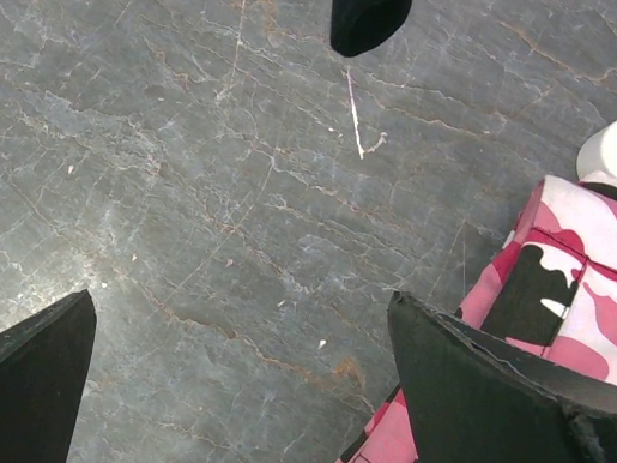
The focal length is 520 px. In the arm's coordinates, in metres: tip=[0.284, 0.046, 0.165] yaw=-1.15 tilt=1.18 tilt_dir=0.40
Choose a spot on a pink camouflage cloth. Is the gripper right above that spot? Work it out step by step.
Pink camouflage cloth: pixel (614, 289)
Spot straight below the gripper: (234, 351)
Gap right in the image ≈ 0.185 m
Gap up in the image ≈ 0.024 m
Image right, in the arm's axes = (cos(yaw), sin(yaw)) = (cos(-1.15), sin(-1.15)) = (0.408, -0.913)
Image up, in the arm's axes = (-sin(yaw), cos(yaw)) = (0.913, 0.408)
Move = gap right * image right + gap up * image up = 0.185 * (0.408, -0.913) + 0.024 * (0.913, 0.408) = (0.097, -0.159) m
Target = tip + move = (0.284, 0.046) + (0.097, -0.159) = (0.381, -0.113) m
Length of the move = sqrt(0.097^2 + (-0.159)^2) = 0.186 m
Lined up (within 0.02 m)? 0.186 >= 0.02, so no
